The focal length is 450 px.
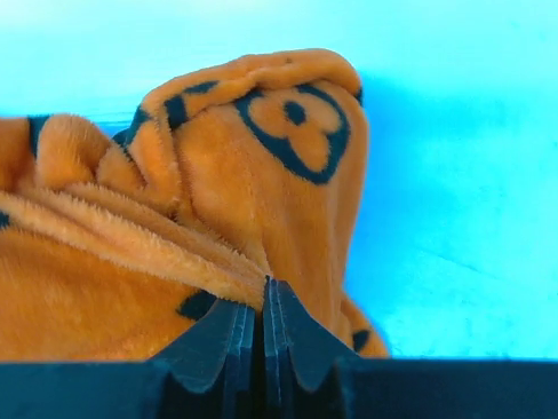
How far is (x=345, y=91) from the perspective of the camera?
206 millimetres

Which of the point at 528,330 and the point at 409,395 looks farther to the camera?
the point at 528,330

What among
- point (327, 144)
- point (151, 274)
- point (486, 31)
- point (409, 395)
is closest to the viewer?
point (409, 395)

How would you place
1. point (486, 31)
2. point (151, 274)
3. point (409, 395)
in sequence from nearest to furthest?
point (409, 395) → point (151, 274) → point (486, 31)

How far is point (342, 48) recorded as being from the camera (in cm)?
29.1

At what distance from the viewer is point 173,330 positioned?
0.418 feet

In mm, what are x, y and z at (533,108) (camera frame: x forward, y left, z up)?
(290, -160, 64)

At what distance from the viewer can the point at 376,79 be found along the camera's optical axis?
293mm

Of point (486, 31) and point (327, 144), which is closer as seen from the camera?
point (327, 144)

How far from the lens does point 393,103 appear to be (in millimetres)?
295

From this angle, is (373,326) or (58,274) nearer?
(58,274)

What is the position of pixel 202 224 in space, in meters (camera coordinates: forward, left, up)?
(0.140, 0.024, -0.005)

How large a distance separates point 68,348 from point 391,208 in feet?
0.754

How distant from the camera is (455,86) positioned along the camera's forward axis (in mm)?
291

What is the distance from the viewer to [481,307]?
0.316 metres

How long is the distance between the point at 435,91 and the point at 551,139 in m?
0.081

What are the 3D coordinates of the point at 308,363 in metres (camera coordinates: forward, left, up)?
(0.075, -0.005, -0.026)

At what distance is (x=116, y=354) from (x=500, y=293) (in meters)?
0.274

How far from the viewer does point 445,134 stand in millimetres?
296

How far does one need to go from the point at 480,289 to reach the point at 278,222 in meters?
0.224

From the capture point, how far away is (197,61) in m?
0.298

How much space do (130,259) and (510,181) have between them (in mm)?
262
